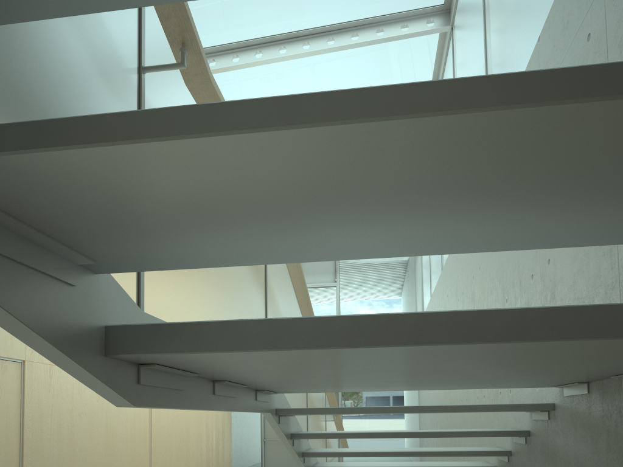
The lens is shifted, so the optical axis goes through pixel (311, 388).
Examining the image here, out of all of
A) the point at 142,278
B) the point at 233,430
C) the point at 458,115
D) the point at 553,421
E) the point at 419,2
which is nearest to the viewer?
the point at 458,115

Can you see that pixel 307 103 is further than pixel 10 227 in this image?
No

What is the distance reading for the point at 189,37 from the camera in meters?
1.36

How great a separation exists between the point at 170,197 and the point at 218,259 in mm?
285

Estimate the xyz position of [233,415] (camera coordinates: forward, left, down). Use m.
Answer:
(13.24, 2.00, 0.69)

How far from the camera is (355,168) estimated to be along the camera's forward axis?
0.66 meters

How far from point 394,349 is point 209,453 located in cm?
1075

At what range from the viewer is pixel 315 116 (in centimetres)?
56

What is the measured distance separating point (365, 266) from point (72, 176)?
12.8 meters

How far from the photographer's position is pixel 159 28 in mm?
1514

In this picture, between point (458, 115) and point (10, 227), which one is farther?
point (10, 227)

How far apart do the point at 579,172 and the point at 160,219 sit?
0.60 m

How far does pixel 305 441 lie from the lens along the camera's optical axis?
13.4ft

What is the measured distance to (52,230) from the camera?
851mm

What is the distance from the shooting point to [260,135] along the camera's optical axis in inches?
22.7

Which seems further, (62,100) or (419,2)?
(419,2)

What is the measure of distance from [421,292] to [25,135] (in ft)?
36.0

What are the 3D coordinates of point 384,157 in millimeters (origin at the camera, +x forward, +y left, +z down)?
(628, -89, -281)

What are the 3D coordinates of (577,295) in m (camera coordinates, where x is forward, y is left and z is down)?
(2.40, -1.23, -0.43)

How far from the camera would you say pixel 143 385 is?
1310mm

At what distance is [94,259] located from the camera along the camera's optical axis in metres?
1.01

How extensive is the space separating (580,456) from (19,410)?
535cm

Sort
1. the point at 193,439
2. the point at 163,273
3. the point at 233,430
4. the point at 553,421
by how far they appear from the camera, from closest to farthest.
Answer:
the point at 163,273 < the point at 553,421 < the point at 193,439 < the point at 233,430
